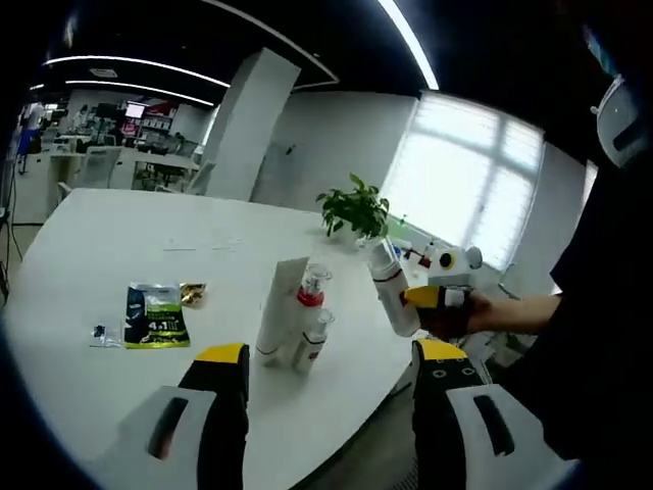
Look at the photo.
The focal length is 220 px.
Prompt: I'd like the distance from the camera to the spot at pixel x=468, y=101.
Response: 72.7 in.

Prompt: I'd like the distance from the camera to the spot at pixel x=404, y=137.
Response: 95.1 in.

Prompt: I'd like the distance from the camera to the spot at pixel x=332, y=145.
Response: 118.9 in.

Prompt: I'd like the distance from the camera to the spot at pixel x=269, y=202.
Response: 147.7 in.

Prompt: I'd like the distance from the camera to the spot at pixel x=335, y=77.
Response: 106.5 in.

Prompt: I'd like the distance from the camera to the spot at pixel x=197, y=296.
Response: 13.9 in.

